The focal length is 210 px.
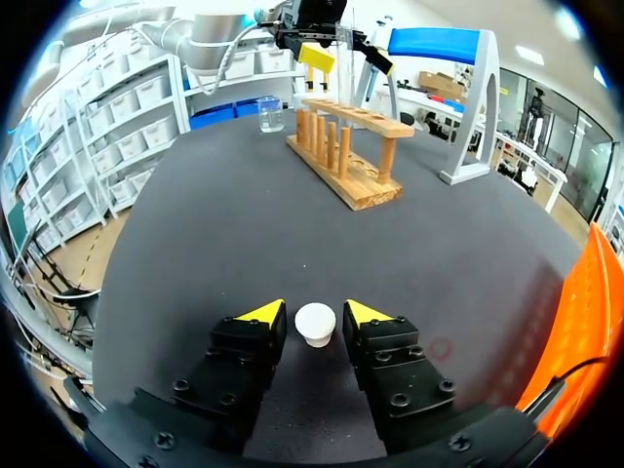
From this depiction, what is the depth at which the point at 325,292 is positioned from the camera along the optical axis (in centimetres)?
14.2

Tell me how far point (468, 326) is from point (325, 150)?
25.4 cm

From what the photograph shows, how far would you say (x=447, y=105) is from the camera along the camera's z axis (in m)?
1.446

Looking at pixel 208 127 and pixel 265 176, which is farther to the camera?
pixel 208 127

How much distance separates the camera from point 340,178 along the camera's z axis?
230 mm

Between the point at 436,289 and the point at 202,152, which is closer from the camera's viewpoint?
the point at 436,289

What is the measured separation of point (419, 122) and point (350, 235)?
3.284m

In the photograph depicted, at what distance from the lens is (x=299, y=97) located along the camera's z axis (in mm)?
573

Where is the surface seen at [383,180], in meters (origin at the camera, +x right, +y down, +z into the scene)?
(0.076, -0.053, 0.219)

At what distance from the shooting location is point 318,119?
24.2 cm

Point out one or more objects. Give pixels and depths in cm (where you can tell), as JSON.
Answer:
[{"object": "white stopper", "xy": [314, 325], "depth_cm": 10.0}, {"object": "small clear beaker", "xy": [271, 116]}]

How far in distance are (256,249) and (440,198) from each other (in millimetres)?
224

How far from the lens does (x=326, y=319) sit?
10.3 centimetres

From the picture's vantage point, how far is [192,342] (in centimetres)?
10.8

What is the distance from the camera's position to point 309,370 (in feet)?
0.327

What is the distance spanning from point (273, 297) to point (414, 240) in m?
0.133

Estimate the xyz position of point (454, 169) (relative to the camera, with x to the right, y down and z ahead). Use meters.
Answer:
(0.202, -0.086, 0.242)

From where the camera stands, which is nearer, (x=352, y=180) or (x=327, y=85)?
(x=352, y=180)
